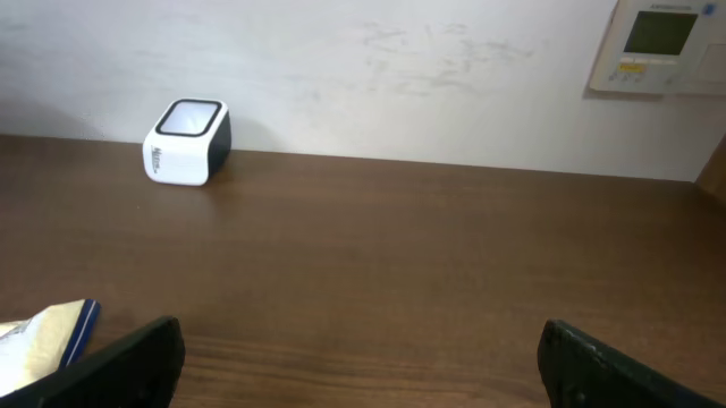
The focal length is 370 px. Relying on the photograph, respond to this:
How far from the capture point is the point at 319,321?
317mm

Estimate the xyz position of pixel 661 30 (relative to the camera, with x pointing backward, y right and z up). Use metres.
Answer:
(-0.545, 0.452, 0.258)

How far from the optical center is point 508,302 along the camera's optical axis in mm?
352

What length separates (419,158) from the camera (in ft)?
2.135

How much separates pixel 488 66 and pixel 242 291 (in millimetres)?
489

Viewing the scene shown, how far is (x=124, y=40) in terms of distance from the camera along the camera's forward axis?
564 mm

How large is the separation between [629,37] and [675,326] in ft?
1.442

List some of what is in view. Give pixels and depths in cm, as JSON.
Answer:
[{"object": "scanner", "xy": [186, 143], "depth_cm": 49.3}, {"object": "control panel", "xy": [657, 45], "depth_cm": 55.5}]

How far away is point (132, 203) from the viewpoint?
46.8cm

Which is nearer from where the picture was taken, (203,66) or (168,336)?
(168,336)

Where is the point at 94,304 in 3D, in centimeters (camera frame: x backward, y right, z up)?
(-29.8, -21.7, -8.3)

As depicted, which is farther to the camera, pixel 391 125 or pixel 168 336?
pixel 391 125

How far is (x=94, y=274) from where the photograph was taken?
35.1 cm

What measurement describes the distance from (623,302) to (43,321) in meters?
0.499

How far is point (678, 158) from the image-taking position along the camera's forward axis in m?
0.640

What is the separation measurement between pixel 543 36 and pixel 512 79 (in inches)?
2.88

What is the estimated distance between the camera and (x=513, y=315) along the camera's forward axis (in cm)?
33.6

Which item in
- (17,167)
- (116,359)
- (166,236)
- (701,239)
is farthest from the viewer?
(17,167)
